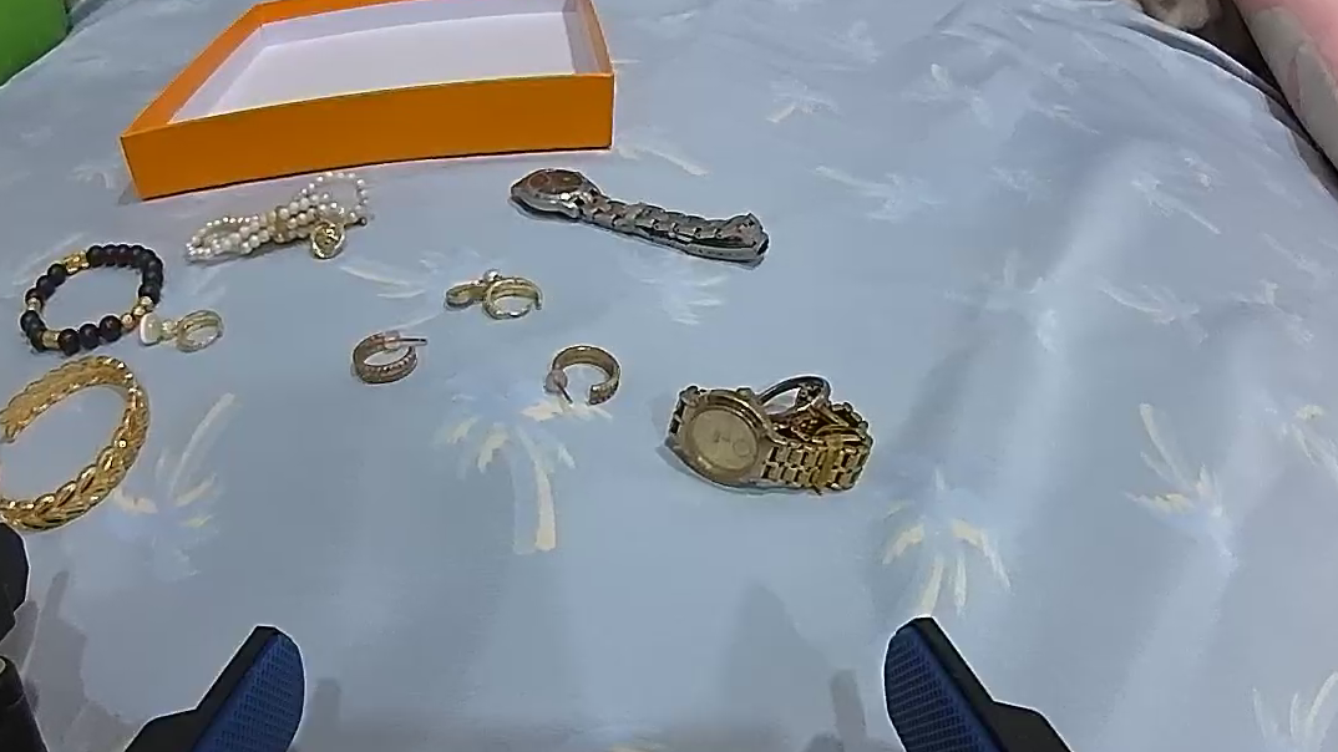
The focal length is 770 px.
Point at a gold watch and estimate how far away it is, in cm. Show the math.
Location: (733, 436)
Edge pixels: (669, 434), (870, 434)
Span in the image = 870 - 669 = 201 px
Physical span: about 4.7 cm
Depth = focal length * physical span / span in the image = 770 * 4.7 / 201 = 18.0 cm
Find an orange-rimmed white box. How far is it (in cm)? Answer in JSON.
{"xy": [456, 65], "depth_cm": 36.9}
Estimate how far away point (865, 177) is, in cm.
28.0
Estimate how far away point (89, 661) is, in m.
0.14
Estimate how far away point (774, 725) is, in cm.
13.3
